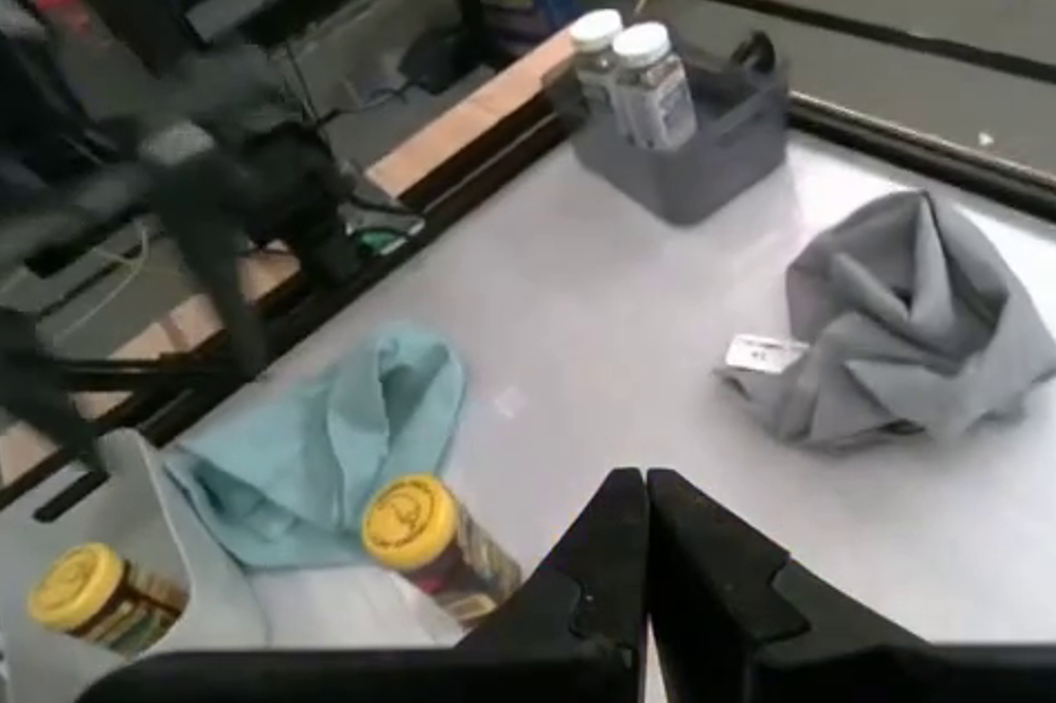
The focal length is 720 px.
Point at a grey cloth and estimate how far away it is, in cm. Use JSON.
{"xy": [928, 359], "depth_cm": 39.6}
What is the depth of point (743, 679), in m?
0.060
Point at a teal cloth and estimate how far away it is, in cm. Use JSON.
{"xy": [281, 474], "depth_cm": 53.1}
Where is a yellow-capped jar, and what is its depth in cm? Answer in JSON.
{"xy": [423, 537], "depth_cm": 35.4}
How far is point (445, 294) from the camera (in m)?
0.637
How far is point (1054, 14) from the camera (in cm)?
200.8
